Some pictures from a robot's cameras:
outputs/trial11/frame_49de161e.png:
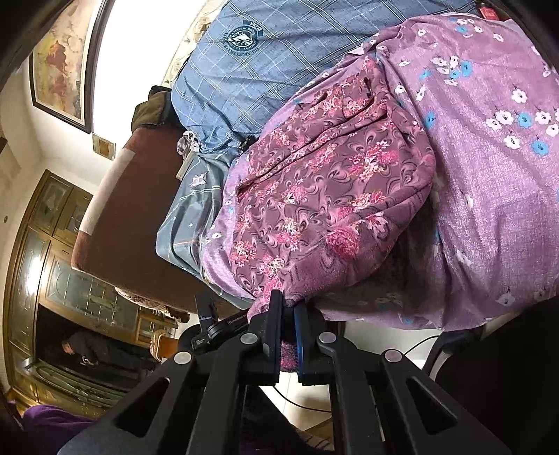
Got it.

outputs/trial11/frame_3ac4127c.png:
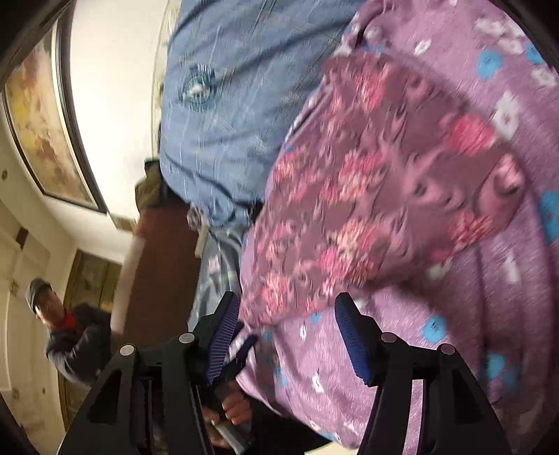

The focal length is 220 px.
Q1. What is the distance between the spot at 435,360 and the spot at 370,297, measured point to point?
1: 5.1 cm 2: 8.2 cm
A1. 2

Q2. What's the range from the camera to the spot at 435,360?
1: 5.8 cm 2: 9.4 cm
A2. 1

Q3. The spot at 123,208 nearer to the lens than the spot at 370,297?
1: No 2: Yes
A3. 1

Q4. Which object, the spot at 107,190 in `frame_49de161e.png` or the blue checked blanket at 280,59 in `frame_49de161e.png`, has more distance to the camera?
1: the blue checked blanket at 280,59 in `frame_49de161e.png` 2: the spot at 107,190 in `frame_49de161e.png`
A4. 2

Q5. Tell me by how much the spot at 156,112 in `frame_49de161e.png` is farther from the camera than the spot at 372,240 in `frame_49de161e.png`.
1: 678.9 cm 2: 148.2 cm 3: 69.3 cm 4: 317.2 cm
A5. 3

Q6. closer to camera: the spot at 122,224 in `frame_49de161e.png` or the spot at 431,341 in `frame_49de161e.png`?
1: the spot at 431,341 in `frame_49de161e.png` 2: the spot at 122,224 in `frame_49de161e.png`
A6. 1

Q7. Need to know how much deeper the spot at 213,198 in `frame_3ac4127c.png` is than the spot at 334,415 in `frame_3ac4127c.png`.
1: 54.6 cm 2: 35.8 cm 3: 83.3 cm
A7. 1

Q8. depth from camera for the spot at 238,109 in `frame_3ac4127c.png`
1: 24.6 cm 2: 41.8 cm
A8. 2

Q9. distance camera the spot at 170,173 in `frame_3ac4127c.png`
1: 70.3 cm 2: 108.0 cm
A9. 1

